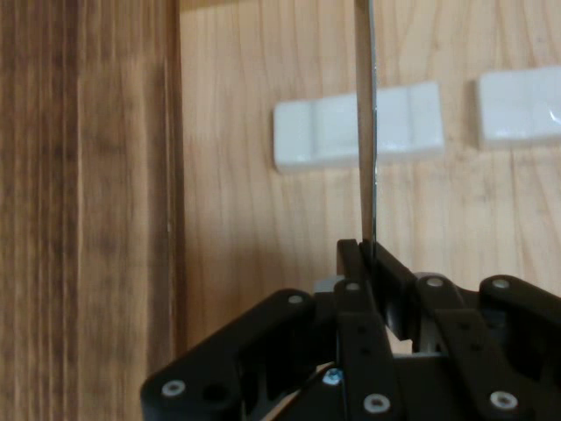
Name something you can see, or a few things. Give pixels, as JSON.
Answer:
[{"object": "narrow strip", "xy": [367, 132]}]

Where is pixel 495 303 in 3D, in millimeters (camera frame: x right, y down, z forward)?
(58, 25, 145)

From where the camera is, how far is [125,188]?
259 millimetres

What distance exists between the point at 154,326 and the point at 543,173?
0.235 meters

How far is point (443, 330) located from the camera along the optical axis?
117 mm

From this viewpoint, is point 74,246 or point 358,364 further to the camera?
point 74,246

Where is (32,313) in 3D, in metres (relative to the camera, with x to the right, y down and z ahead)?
(-0.122, 0.051, 0.263)

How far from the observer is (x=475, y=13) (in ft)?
1.101

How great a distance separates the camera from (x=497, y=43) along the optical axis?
329mm

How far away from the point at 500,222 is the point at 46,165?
25.5 cm

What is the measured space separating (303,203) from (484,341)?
9.42 inches

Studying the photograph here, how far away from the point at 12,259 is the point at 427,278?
0.700 feet

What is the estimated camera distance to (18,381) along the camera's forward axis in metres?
0.260

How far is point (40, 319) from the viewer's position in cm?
26.2

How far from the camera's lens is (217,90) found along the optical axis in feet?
1.226

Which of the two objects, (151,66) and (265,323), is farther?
(151,66)

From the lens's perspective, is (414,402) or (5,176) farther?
(5,176)

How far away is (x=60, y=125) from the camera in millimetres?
274
